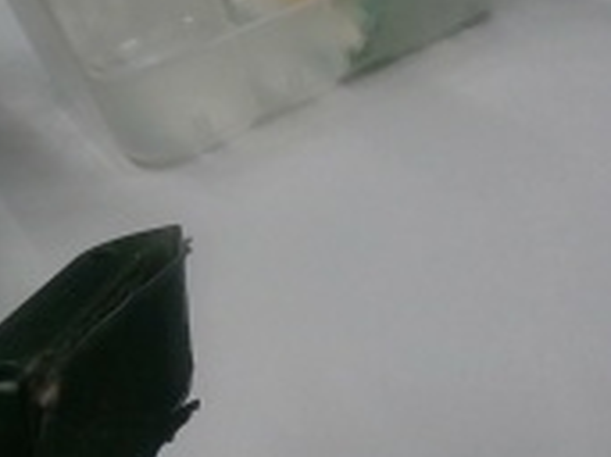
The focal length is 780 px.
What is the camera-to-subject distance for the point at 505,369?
23.3 centimetres

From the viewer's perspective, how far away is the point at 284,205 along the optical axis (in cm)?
32.0

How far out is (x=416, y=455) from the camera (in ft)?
0.711

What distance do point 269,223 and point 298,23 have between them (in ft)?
0.308

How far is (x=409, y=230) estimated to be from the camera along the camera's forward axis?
292 millimetres

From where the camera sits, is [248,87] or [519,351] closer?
[519,351]

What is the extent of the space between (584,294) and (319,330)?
0.089 metres

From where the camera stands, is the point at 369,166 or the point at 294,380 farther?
the point at 369,166

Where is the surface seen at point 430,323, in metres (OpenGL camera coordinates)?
(0.042, -0.031, -0.253)

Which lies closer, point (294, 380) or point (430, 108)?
point (294, 380)

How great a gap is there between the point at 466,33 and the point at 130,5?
187 mm

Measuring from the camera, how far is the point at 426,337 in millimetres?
249

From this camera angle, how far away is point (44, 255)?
0.324 m

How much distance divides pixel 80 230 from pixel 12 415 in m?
0.275

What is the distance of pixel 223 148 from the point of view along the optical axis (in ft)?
1.189

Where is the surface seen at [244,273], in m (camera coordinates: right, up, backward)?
(-0.021, -0.017, -0.292)

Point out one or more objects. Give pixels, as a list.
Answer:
- tub (241, 8)

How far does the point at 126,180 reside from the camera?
0.356 m
